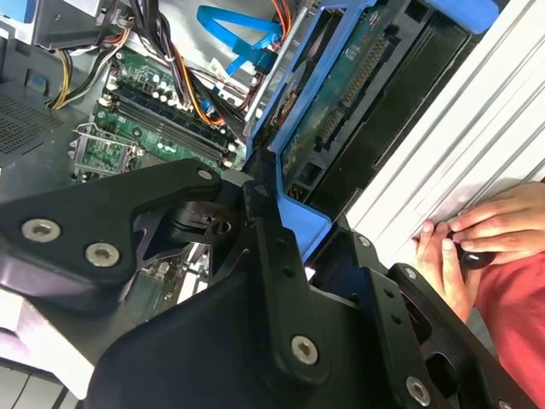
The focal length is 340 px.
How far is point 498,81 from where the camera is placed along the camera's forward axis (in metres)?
0.390

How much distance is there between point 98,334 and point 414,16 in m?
0.125

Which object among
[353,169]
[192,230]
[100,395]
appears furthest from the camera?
[353,169]

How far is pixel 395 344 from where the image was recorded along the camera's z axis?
0.078m

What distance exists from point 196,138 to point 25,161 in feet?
0.556

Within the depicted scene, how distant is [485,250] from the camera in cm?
42.6

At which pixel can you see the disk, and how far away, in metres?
(358,77), 0.121 metres

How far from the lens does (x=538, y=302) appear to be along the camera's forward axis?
0.582 metres

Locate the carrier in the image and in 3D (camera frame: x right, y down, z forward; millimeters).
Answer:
[298, 163], at (11, -16, 140)

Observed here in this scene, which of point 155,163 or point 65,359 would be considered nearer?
point 65,359

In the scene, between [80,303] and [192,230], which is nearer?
[80,303]

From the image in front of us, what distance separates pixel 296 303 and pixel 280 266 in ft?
0.038

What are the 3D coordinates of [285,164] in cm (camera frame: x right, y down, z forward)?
(0.6, -1.7, 15.1)

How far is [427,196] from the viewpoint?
465 millimetres

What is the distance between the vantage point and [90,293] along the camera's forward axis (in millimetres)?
63

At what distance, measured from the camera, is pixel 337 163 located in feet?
0.434

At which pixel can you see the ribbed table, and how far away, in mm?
[477,128], 417 mm

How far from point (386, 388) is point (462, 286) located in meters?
0.464

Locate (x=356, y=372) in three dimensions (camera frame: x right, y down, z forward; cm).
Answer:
(1.9, 3.8, 7.4)

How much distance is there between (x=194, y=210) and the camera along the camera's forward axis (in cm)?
11.0
